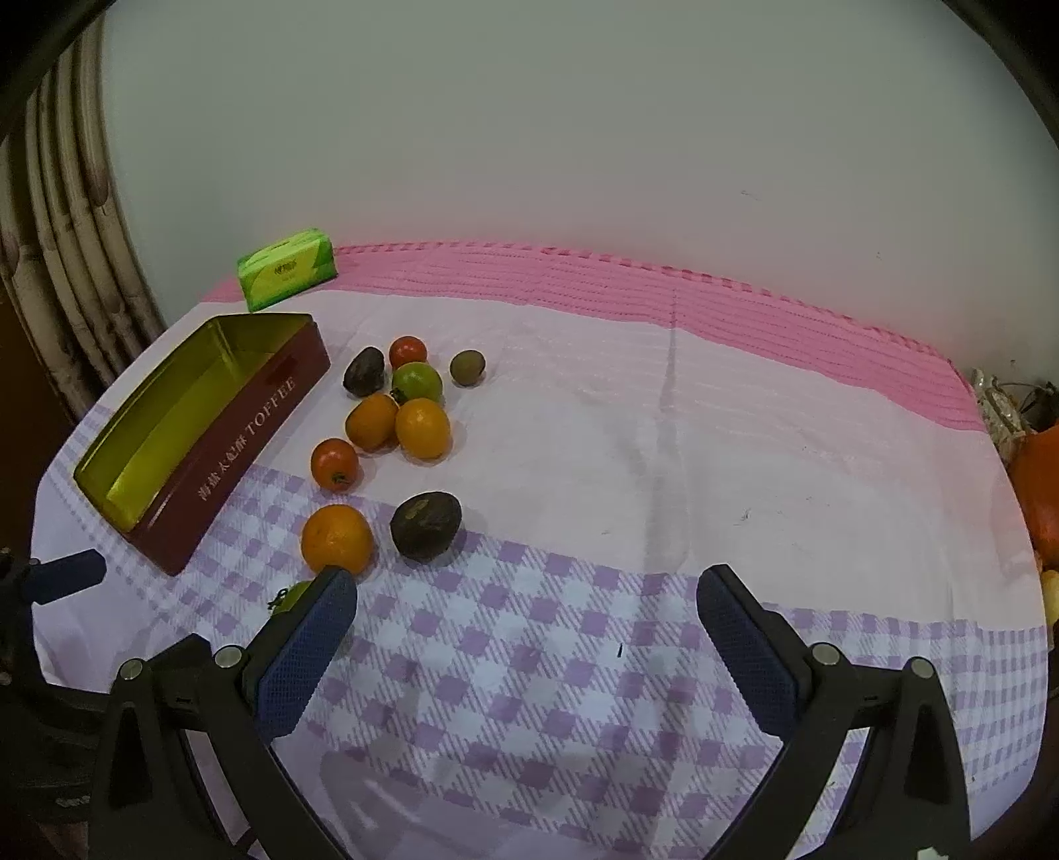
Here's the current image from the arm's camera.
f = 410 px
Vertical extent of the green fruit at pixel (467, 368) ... 0.019 metres
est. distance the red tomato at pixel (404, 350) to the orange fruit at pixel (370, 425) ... 0.082 metres
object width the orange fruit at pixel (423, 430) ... 0.034 metres
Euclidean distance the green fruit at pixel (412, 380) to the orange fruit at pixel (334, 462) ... 0.075 metres
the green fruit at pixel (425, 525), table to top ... 0.025 metres
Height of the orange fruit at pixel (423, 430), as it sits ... 0.028 metres
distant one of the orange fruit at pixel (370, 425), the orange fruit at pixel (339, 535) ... The orange fruit at pixel (370, 425)
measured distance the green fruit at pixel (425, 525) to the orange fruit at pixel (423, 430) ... 0.067 metres
